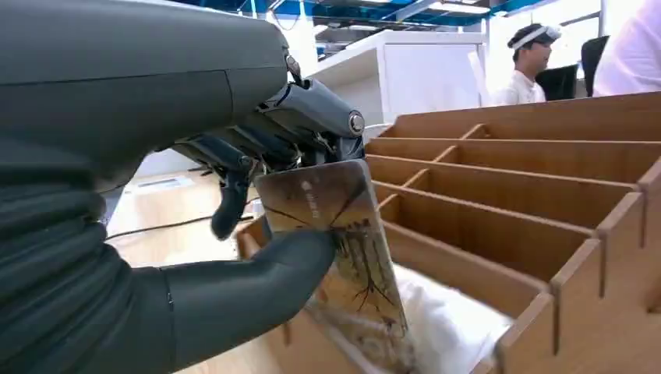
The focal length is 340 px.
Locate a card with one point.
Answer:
[338, 248]

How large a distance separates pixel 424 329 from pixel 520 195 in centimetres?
7.3

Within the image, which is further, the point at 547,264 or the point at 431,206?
the point at 431,206

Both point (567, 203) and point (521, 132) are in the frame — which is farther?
point (521, 132)

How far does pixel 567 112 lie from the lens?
165 mm

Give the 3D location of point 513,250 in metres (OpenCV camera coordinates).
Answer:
(0.065, 0.023, 0.122)

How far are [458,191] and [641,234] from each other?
0.073m

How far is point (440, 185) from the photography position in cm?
17.5

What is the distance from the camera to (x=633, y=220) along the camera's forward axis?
0.325ft

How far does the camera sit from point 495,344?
87 millimetres

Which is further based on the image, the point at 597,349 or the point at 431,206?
the point at 431,206

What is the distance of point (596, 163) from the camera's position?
0.439 ft

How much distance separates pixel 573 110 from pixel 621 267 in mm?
94

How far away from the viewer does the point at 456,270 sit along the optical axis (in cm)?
11.7

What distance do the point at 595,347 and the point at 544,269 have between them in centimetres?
2.6

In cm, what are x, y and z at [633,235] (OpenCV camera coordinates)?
(9.1, 1.4, 10.1)

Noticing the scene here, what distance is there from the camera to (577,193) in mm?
120

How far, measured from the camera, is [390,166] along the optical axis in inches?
8.28
